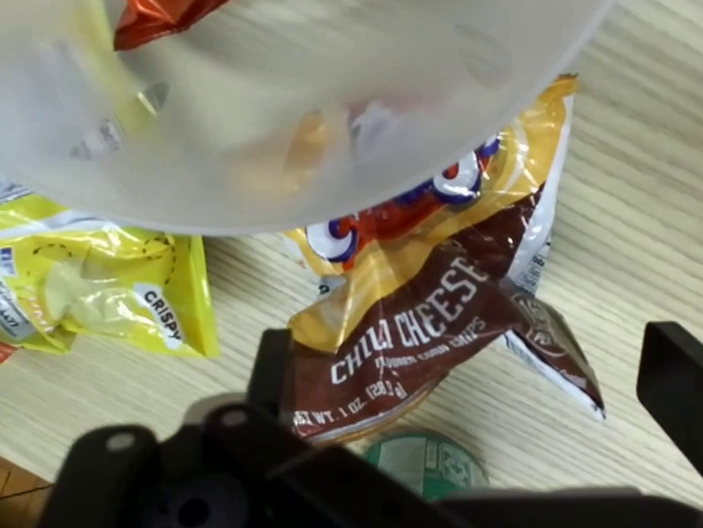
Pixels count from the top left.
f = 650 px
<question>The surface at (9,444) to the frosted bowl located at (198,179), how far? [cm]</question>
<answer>19.4</answer>
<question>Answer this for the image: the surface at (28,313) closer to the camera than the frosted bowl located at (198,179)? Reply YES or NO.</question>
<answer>NO</answer>
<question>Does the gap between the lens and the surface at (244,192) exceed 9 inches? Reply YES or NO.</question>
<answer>NO</answer>
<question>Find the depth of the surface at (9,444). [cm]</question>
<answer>29.2</answer>
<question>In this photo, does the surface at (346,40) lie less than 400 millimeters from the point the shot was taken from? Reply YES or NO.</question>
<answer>YES</answer>
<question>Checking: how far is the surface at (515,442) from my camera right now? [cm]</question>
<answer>25.0</answer>
